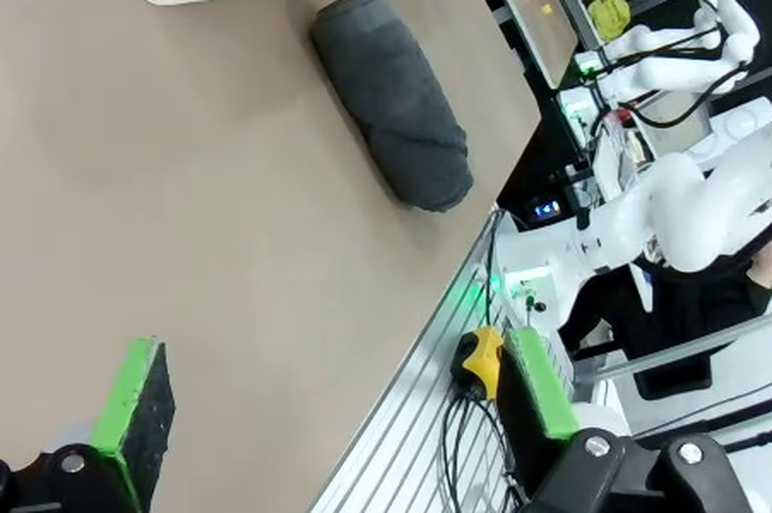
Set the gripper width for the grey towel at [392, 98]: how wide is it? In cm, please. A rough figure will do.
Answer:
8
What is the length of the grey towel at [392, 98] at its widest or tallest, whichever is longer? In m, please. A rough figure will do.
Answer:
0.20
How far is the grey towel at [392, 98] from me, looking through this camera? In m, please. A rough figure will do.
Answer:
0.52
